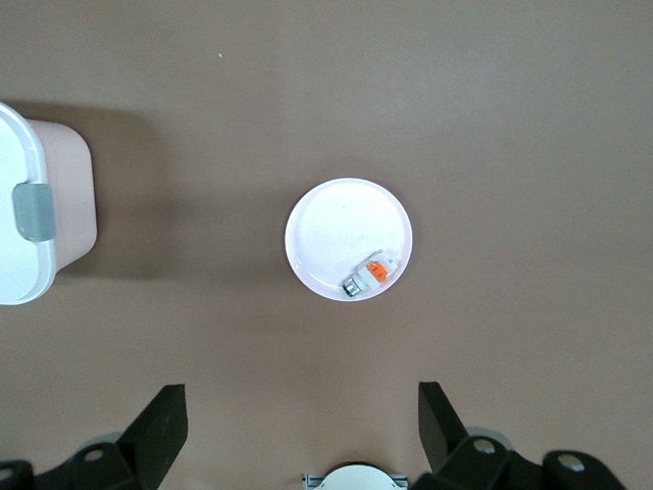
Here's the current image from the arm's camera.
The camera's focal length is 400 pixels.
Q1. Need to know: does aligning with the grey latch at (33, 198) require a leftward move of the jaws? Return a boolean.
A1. True

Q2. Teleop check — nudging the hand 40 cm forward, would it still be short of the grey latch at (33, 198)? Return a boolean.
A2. False

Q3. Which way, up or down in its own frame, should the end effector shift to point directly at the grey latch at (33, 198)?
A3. Up

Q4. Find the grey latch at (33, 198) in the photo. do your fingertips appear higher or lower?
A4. Lower

